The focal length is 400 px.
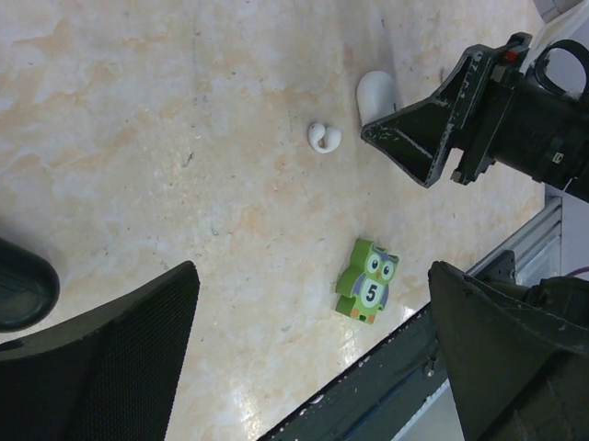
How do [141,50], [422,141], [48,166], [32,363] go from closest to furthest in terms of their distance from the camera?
[32,363] → [48,166] → [141,50] → [422,141]

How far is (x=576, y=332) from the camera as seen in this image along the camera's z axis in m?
0.082

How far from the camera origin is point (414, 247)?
426 mm

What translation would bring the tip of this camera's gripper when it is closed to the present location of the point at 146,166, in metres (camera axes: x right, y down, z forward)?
(-0.095, -0.052, 0.093)

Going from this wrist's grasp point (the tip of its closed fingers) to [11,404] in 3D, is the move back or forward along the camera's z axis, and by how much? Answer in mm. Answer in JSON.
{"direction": "back", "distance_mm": 90}

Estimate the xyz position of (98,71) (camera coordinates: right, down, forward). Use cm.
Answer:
(-10.6, -8.1, 22.0)

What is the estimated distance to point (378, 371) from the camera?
1.341 feet

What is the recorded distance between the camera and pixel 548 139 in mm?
248

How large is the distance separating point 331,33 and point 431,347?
0.363 meters

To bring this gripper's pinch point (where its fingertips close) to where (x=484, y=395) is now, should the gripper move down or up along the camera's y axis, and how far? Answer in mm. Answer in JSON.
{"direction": "down", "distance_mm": 26}

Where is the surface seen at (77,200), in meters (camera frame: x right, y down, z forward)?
(-0.118, -0.011, 0.222)

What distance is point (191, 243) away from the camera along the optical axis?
26.6 cm

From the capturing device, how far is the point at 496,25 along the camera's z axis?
0.477 metres

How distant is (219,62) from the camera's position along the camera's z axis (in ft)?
0.859

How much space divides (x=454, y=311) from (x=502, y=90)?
7.38 inches

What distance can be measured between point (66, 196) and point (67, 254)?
32 millimetres

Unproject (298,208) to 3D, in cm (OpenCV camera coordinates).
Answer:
(0.4, -1.0, 31.9)

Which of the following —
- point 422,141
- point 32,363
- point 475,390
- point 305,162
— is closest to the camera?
point 32,363

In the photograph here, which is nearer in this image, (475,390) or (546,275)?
(475,390)

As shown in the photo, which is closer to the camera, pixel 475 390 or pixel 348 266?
pixel 475 390

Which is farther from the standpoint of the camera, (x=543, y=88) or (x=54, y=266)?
(x=543, y=88)

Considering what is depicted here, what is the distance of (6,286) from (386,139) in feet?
0.860

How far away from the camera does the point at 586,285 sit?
0.405 metres

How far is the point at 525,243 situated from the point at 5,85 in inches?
26.15

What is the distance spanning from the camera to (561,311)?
0.394 meters

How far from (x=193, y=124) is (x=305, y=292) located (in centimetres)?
16.2

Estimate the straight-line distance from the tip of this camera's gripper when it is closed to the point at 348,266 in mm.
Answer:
219
